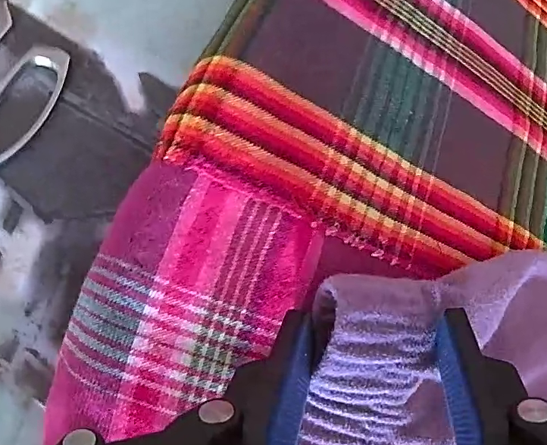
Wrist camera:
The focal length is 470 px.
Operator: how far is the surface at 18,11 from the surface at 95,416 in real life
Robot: 8.8 inches
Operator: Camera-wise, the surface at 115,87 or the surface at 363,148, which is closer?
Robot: the surface at 363,148
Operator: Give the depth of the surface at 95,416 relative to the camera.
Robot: 4.3 inches
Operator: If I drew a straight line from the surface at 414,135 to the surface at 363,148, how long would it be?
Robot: 0.9 inches
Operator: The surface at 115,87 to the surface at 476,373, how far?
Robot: 8.8 inches
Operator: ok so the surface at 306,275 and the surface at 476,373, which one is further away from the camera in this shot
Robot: the surface at 306,275
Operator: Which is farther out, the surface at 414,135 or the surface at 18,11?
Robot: the surface at 18,11
